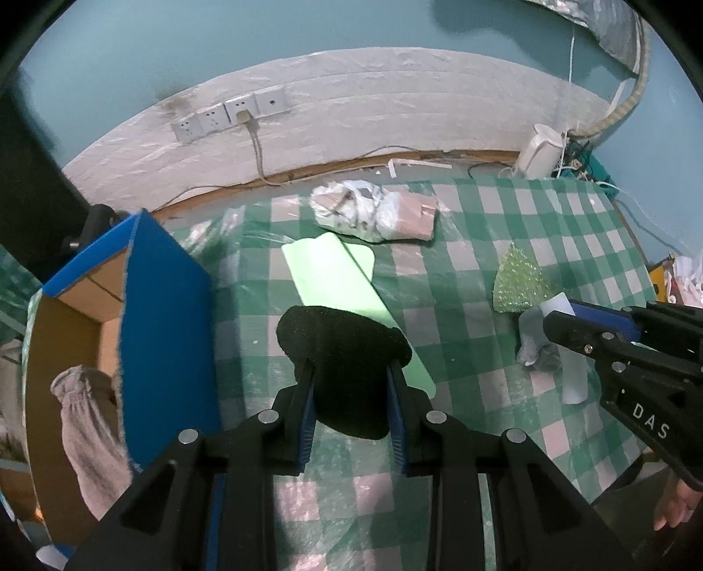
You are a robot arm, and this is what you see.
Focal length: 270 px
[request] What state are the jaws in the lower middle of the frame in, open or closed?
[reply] They're partly open, with a dark fabric item between them.
[request] Estimate the true distance between the spot at pixel <204, 130> and the open box seen at <168, 317>.
[reply] 70.1 centimetres.
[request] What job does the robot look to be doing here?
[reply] Probably sorting cloth items into a box
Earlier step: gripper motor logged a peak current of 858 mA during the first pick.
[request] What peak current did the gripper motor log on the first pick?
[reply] It logged a peak of 858 mA.
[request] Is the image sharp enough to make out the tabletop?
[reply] Yes, it's reasonably sharp and evenly lit, with some glare on the table covering.
[request] I want to know how far the spot at pixel <452, 236> is from the camera.
[reply] 26.8 centimetres.
